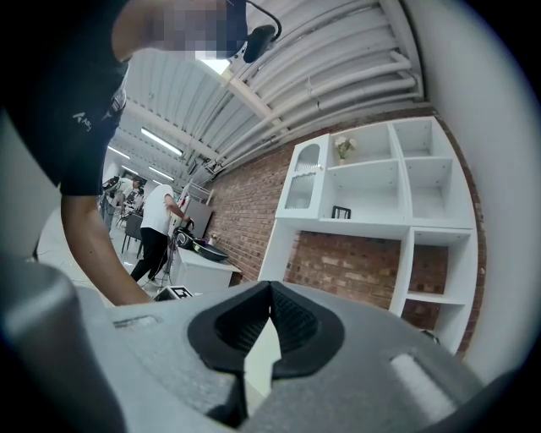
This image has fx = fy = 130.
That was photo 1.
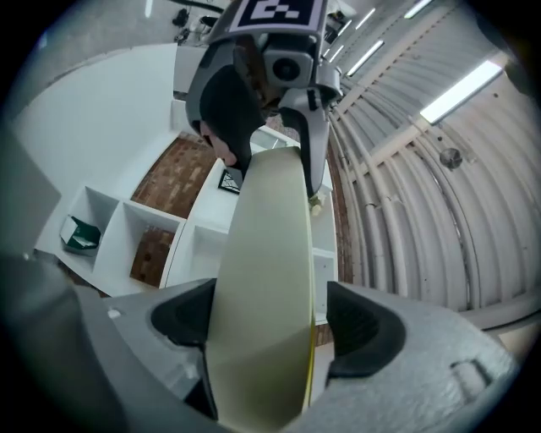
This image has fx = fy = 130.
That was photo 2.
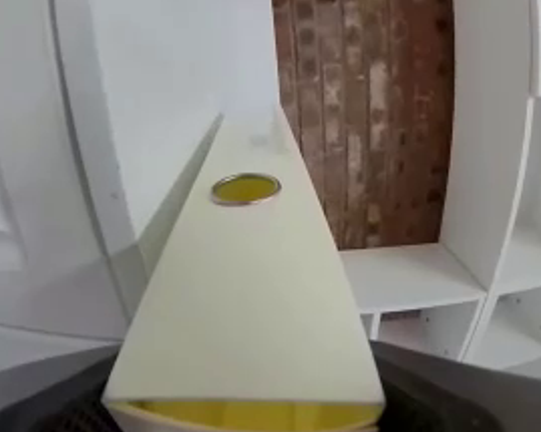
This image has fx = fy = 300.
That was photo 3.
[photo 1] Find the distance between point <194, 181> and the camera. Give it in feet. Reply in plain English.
Somewhere near 13.6 ft.
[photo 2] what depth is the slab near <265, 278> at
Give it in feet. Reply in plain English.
Depth: 0.2 ft.
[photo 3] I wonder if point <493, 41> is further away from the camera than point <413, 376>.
yes
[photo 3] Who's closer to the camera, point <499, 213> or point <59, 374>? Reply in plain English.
point <59, 374>
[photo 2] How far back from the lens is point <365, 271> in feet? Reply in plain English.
About 3.1 ft from the camera.
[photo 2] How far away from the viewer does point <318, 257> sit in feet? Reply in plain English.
I'd estimate 2.0 ft.
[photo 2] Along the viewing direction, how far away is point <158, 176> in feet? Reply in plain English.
That's 2.1 ft.
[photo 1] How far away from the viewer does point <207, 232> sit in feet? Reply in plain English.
It's 7.8 ft away.
